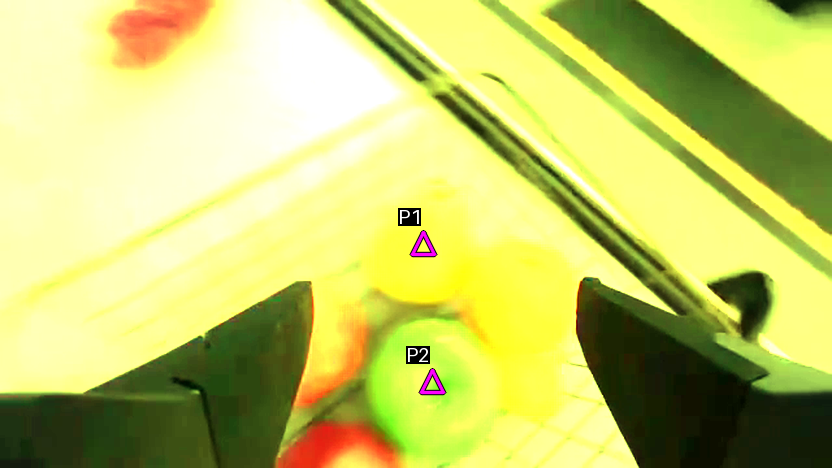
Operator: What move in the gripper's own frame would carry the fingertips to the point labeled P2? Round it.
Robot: 0.00 m to the left, 0.10 m down and 0.09 m forward
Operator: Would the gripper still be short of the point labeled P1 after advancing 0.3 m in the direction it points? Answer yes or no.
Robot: no
